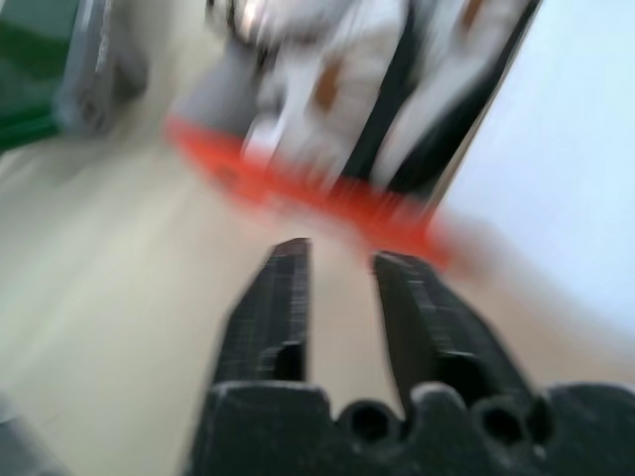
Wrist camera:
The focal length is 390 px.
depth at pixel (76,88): 242 millimetres
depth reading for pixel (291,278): 81 millimetres
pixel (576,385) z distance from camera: 63 millimetres
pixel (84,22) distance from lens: 278 millimetres
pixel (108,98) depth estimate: 265 millimetres
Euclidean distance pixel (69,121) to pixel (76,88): 21 millimetres
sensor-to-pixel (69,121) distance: 242 millimetres
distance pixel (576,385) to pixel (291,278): 53 millimetres
